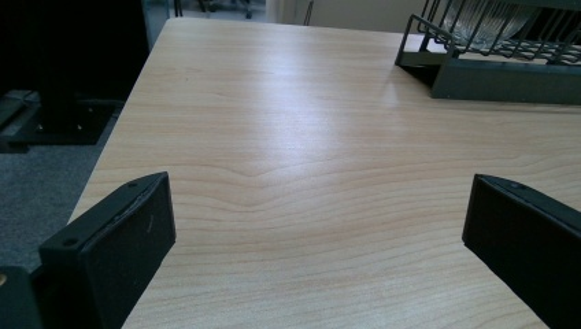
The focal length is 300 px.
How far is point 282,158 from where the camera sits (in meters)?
0.205

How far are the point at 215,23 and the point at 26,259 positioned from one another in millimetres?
811

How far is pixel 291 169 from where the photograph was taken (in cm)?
19.7

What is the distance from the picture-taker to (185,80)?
278 millimetres

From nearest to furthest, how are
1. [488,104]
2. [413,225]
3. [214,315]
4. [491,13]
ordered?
1. [214,315]
2. [413,225]
3. [491,13]
4. [488,104]

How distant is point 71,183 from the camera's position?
3.231ft

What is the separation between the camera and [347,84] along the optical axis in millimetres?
314

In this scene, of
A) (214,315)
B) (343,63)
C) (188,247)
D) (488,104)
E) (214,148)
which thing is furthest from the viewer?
(343,63)

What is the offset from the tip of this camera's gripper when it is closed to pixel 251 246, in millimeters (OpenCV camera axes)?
(-29, 33, 35)

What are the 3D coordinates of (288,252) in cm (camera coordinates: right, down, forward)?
(-0.1, 4.4, 14.8)

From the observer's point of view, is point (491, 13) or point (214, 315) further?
point (491, 13)

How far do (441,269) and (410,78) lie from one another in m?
0.256

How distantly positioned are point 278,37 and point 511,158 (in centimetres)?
31.0

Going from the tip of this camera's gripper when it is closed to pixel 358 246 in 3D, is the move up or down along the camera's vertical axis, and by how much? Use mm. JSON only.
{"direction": "down", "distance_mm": 35}

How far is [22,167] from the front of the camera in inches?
39.73

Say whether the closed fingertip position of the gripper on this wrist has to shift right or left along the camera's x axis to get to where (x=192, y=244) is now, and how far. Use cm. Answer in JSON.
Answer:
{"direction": "left", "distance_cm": 5.8}

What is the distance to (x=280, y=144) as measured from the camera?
0.217 metres

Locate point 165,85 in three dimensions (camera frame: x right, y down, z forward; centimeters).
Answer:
(-11.3, -7.1, 26.6)

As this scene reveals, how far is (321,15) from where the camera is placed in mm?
1509

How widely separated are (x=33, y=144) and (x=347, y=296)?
137.1 cm

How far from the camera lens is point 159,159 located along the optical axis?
0.190m

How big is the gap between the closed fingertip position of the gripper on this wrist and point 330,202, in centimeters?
6.8

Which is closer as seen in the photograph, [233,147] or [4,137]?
[233,147]

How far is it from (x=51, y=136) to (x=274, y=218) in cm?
131.1

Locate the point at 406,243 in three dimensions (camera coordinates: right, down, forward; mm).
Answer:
(63, 43, 161)

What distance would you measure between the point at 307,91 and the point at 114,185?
0.616 ft
